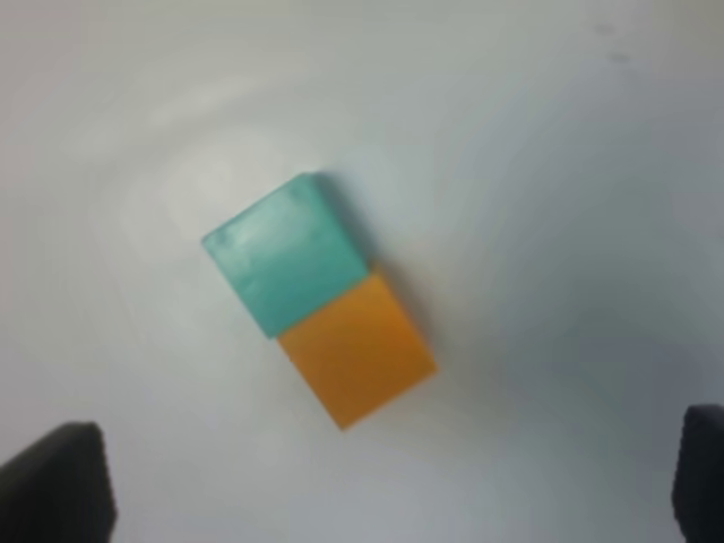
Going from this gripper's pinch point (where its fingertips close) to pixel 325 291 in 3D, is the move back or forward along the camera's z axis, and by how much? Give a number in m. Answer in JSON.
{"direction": "forward", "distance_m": 0.095}

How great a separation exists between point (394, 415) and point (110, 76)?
16.1cm

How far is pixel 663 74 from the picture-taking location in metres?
0.246

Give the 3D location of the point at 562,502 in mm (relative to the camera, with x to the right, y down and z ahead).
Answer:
(80, 89, 270)

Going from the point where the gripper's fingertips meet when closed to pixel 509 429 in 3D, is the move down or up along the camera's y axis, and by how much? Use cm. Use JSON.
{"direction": "down", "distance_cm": 2.9}

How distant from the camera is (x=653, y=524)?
0.893 feet

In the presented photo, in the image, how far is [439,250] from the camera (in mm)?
254

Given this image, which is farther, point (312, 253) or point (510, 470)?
point (510, 470)

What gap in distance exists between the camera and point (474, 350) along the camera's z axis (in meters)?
0.260

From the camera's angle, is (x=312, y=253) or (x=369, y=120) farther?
(x=369, y=120)

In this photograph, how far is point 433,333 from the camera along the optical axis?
0.259 meters

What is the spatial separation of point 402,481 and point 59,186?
16.8 cm

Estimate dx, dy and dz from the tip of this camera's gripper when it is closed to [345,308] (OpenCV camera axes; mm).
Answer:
(-9, -20, 96)

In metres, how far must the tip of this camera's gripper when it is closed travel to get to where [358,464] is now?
0.152

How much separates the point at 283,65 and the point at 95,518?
0.172 metres

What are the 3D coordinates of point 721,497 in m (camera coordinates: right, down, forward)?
(0.055, 0.034, 0.105)

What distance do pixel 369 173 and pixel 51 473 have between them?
170 mm

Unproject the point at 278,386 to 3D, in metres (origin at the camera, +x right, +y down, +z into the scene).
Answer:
(-0.031, 0.042, 0.260)

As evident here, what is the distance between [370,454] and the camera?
0.870 ft

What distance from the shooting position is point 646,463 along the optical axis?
26.9 cm

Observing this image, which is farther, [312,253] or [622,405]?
[622,405]

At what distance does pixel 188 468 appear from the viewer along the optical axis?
26.4cm

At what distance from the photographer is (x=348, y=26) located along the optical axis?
9.46 inches

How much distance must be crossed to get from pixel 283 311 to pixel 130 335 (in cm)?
7.4

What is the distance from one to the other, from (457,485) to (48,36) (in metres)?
0.222
